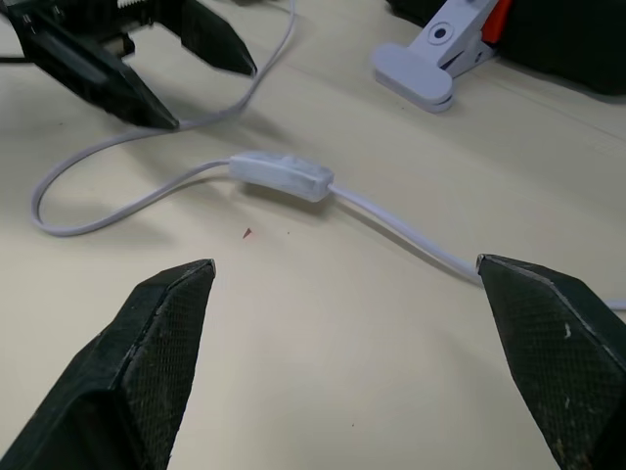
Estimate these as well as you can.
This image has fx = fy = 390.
The point at (291,166) — depth? Roughly is fine. 21 cm
what is distance of the point at (348,235) to the camera
Roughly is fine. 22 cm
What's the distance from my viewpoint to the point at (375,383)? Roughly is fine. 16 cm
When you look at this photo, can you tell me which of the two, the point at (604,152) or the point at (397,349), is positioned farther away from the camera that took it? The point at (604,152)
What's the z-distance of the point at (144,174) from the camera? Roughly is fine. 25 cm
